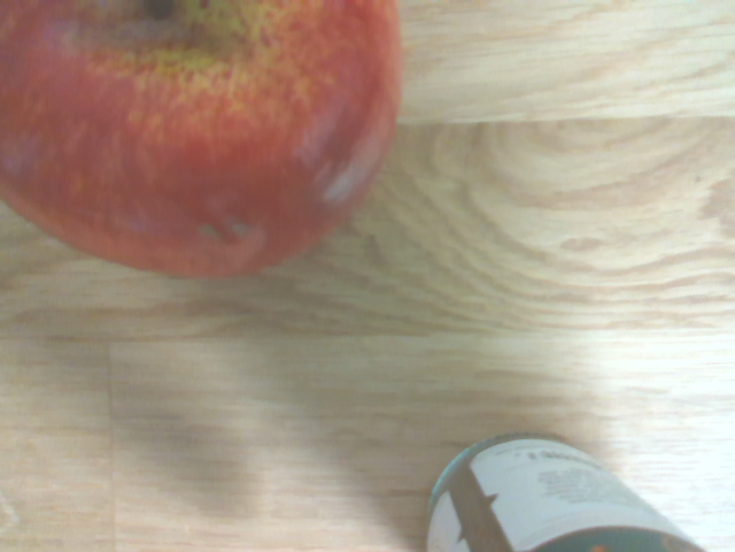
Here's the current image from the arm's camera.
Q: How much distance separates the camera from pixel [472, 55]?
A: ~6 in
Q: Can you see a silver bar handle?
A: no
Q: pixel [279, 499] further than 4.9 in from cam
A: yes
